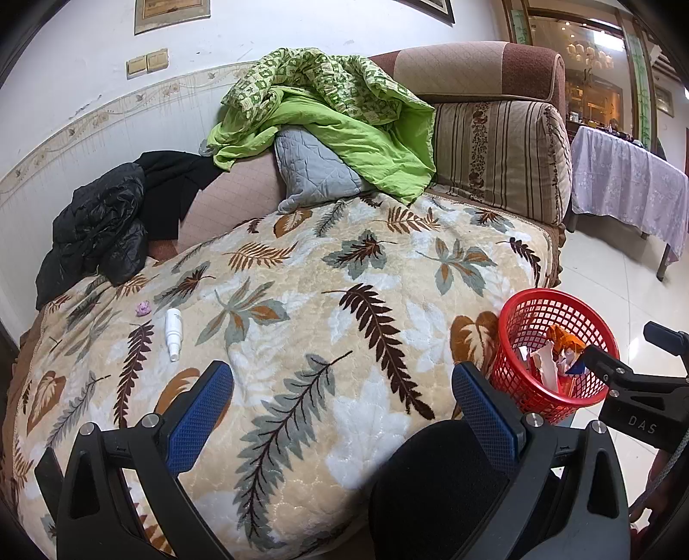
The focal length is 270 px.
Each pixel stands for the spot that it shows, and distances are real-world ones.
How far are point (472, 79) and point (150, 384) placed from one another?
3.410ft

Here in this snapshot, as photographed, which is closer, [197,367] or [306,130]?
[197,367]

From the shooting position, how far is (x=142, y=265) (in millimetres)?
568

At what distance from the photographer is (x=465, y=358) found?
292mm

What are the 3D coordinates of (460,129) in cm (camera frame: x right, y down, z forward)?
(36.2, -49.0, 65.5)

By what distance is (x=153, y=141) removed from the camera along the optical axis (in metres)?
0.680

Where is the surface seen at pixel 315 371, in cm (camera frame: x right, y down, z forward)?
(-3.1, 9.4, 28.6)

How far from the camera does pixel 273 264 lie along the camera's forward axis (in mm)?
499

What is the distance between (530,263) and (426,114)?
1.982 feet

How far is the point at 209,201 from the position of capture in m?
0.687

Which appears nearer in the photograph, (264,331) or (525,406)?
(525,406)

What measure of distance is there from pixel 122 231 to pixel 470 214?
91.8cm

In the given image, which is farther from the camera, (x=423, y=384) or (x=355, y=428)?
(x=423, y=384)

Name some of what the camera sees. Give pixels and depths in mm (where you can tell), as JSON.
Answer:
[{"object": "leaf-patterned blanket", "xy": [301, 310], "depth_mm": 383}, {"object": "small white spray bottle", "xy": [174, 327], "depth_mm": 344}, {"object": "striped bolster", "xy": [499, 159], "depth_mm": 573}, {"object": "grey cushion", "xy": [314, 172], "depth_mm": 706}, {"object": "green quilt", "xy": [327, 112], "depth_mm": 707}, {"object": "black jacket", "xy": [107, 215]}]

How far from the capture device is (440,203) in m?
0.679

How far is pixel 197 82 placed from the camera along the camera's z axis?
67.0 cm

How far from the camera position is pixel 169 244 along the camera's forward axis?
0.644 m

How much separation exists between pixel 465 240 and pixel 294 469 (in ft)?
1.546
